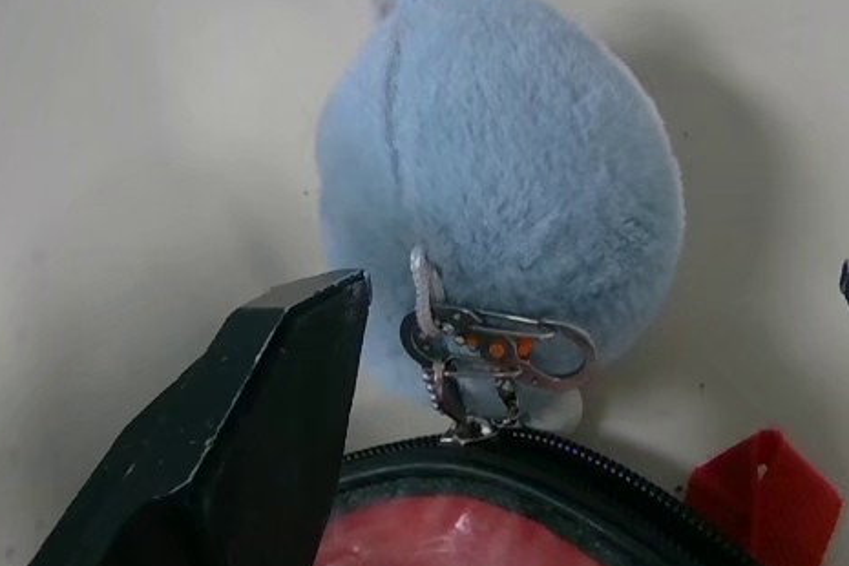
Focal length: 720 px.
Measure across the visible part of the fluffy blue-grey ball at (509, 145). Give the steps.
True size: about 6.2 cm
Endpoints: (319, 182), (660, 117)
Apparent size = sqrt((660 - 319)^2 + (182 - 117)^2) = 347 px
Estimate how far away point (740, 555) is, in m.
0.116
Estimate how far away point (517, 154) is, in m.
0.112
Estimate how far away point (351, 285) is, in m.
0.093
